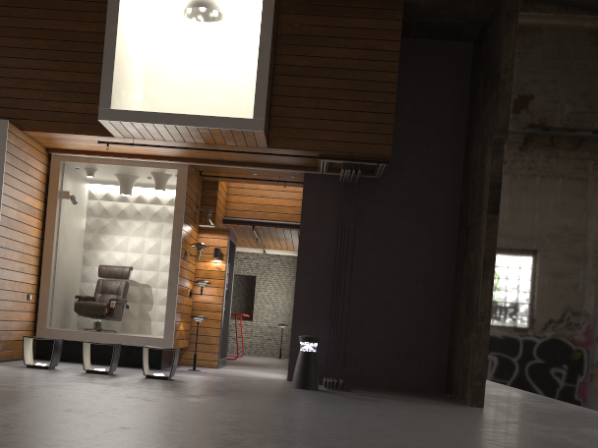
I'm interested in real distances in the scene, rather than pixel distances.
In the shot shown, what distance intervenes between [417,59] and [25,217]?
600 cm

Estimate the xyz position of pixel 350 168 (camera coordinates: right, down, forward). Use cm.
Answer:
(67, -72, 1160)

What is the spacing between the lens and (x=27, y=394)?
24.1 feet

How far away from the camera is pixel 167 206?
14.3 m

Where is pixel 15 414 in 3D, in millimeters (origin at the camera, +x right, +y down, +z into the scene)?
(-1989, 1327, 5922)

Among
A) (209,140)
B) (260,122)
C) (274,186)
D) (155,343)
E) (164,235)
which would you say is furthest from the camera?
(274,186)

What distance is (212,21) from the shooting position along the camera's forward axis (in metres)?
11.6

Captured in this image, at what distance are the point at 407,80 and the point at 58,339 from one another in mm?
6175

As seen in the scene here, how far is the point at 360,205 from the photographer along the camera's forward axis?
1273 centimetres

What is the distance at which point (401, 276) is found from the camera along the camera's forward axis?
496 inches

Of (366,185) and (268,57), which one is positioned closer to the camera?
(268,57)

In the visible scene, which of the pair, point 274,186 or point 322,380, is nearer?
point 322,380

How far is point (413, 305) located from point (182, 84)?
4.51 meters

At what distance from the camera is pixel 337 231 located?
1151 centimetres

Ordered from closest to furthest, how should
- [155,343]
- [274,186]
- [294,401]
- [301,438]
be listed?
1. [301,438]
2. [294,401]
3. [155,343]
4. [274,186]

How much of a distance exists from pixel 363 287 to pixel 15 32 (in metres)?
5.87

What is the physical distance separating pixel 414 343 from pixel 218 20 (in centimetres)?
519

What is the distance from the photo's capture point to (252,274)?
22056 mm

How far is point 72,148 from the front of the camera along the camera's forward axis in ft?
41.0

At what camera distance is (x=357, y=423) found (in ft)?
23.9

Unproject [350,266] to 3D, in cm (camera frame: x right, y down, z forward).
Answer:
(70, 58, 1184)

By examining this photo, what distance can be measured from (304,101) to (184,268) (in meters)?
3.29

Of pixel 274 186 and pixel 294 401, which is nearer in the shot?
pixel 294 401
